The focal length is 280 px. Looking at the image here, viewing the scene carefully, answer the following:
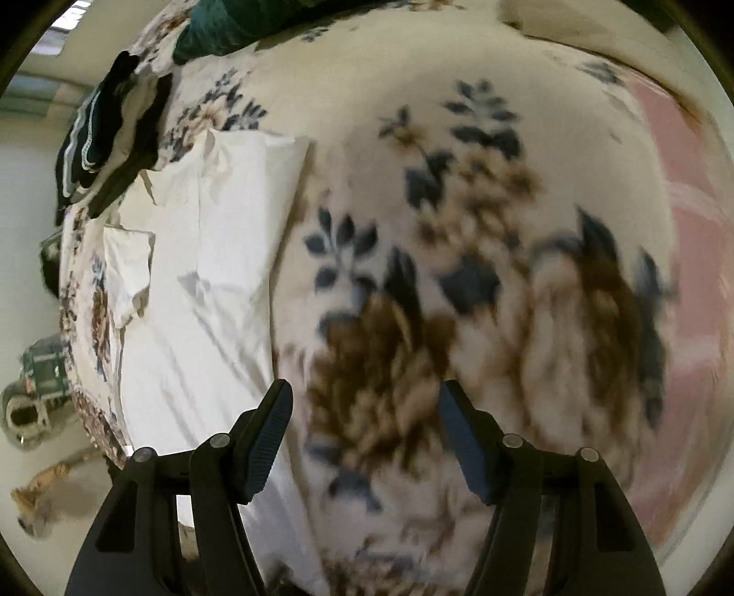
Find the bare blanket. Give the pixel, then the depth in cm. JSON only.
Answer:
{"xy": [458, 274], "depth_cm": 18.5}

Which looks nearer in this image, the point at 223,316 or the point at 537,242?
the point at 537,242

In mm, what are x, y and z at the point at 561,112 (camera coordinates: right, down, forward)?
(156, -160, 142)

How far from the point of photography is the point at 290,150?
21.9cm

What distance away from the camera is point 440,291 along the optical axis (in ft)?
0.622

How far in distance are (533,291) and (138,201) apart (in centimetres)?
54.4

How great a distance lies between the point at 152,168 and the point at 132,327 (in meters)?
0.260

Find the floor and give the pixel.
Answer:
[32,458]

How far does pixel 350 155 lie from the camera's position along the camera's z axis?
0.663ft

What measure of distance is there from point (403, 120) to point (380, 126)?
0.019 m

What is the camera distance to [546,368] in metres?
0.169

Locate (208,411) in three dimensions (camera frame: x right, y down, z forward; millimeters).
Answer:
(-181, 115, 271)

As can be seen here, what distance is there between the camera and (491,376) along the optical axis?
18.2 cm

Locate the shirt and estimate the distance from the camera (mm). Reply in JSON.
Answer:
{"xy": [206, 284], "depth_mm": 259}

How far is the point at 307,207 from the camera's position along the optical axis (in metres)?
0.216

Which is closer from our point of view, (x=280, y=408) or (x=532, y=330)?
(x=280, y=408)

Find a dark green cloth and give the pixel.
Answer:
(220, 32)

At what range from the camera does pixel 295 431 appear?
236 mm

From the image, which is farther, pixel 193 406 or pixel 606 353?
pixel 193 406

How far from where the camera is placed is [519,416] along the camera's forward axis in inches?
6.94

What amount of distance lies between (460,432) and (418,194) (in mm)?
162
